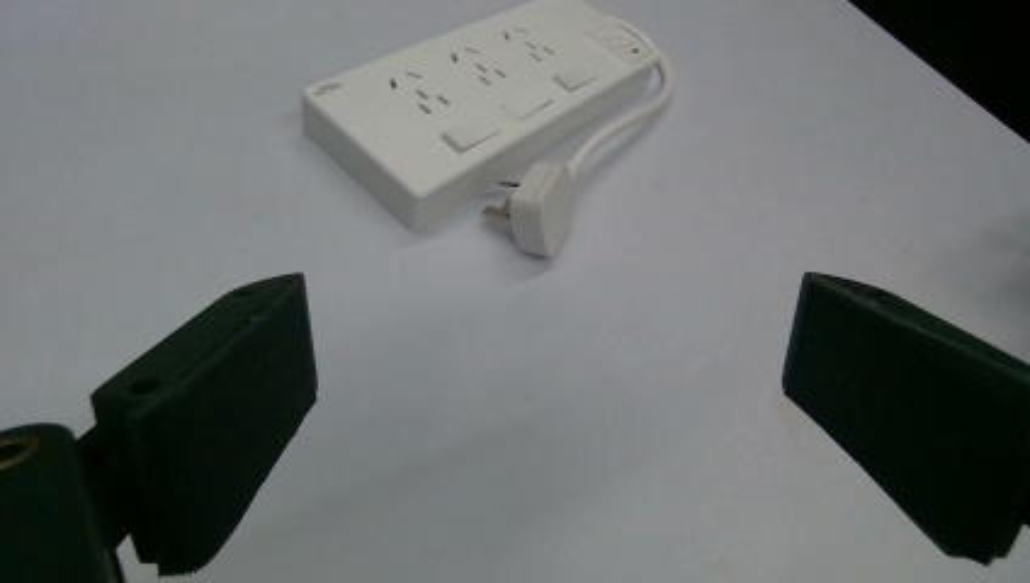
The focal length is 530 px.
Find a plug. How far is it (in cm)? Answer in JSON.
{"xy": [538, 210], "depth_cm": 23.3}
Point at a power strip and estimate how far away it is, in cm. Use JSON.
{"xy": [453, 110], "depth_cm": 26.7}
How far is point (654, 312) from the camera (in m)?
0.256
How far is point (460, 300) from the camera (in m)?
0.237
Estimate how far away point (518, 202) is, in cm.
23.4
